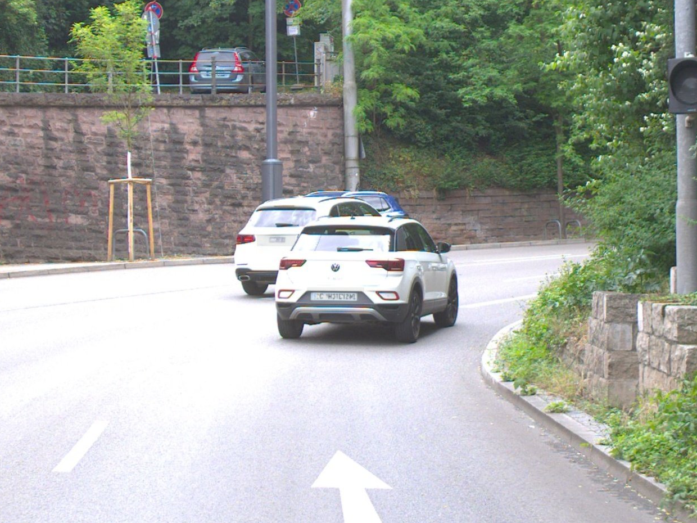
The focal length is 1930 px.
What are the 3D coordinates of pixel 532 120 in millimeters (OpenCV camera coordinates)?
(5180, -3942, 54433)

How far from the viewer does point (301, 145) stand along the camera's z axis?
49.4m

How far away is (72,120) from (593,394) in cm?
2933

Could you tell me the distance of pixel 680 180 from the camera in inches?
735

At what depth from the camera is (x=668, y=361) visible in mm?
13870

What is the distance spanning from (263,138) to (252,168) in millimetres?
964

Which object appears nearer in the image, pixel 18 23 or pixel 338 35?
pixel 18 23

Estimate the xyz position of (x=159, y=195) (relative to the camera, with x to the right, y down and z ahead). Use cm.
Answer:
(-452, -156, 4593)

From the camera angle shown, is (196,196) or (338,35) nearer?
(196,196)

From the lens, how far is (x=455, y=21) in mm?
51252

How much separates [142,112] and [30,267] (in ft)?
18.4

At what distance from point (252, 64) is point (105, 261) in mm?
14896

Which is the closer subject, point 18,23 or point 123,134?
point 123,134

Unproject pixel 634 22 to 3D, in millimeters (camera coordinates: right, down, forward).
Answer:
(3123, -2597, 21153)

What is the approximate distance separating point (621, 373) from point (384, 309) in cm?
770

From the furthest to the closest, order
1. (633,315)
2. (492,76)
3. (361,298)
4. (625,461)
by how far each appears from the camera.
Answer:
(492,76) > (361,298) > (633,315) > (625,461)

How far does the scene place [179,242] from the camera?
1818 inches

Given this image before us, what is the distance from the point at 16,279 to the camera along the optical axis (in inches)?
1414

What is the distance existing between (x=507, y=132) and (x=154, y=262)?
1715 cm

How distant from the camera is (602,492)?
38.9 feet

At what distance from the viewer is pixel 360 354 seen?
900 inches

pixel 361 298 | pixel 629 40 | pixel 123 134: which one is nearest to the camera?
pixel 629 40

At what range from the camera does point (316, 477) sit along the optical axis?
1220cm
